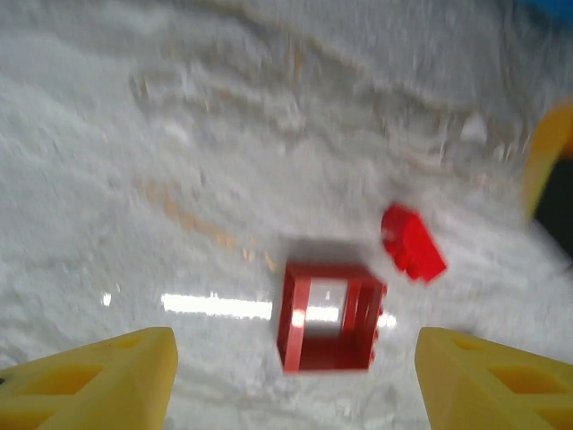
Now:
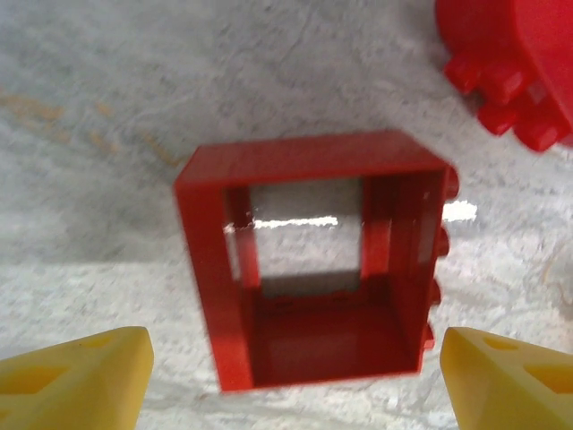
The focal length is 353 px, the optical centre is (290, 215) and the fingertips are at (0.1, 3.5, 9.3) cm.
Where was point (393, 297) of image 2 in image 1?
[356, 340]
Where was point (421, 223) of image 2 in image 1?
[372, 304]
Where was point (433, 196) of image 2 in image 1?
[377, 294]
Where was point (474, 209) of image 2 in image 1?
[392, 302]
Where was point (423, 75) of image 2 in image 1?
[375, 246]
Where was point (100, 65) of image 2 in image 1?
[257, 225]
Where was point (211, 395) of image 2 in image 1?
[250, 396]
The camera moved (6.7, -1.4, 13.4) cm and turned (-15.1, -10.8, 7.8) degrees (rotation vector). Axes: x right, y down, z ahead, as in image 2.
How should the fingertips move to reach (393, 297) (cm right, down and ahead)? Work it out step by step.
Match in image 1: (356, 340)
Lens distortion: small
With the camera's turn undone = (356, 340) rotated by (15.1, 10.8, -7.8) degrees = (433, 232)
Shift in y = 232 - 297 = -65 px
Pixels from centre = 232 - 215 = 17 px
Depth = (focal length · move down - pixels from centre · move ahead) / shift = (353 · (-1.4) - 17 · 13.4) / (-65) = (-494.2 - 227.8) / (-65) = -722 / (-65) = 11.1 cm
Right of the camera = (x - centre x) · depth / focal length = (393 - 290) · 11.1 / 353 = 3.2 cm
Down from the camera = (y - centre y) · depth / focal length = (297 - 215) · 11.1 / 353 = 2.6 cm
From the fingertips = (right, down, depth) - fingertips = (3.2, 2.6, 11.1) - (0.1, 3.5, 9.3) = (3.1, -0.9, 1.8) cm
Would closing now pinch that exact spot? no
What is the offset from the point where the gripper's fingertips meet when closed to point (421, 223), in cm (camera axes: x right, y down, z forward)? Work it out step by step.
Match in image 1: (372, 304)
Lens distortion: small
With the camera's turn undone = (372, 304) rotated by (15.1, 10.8, -7.8) degrees = (449, 195)
Shift in x = 449 - 421 = 28 px
Pixels from centre = 449 - 290 = 159 px
Depth = (focal length · move right - pixels from centre · move ahead) / shift = (353 · 6.7 - 159 · 13.4) / 28 = (2365.1 - 2130.6) / 28 = 234.5 / 28 = 8.4 cm
Right of the camera = (x - centre x) · depth / focal length = (421 - 290) · 8.4 / 353 = 3.1 cm
Down from the camera = (y - centre y) · depth / focal length = (223 - 215) · 8.4 / 353 = 0.2 cm
From the fingertips = (right, down, depth) - fingertips = (3.1, 0.2, 8.4) - (0.1, 3.5, 9.3) = (3.0, -3.3, -0.9) cm
Would closing now pinch that exact spot? no
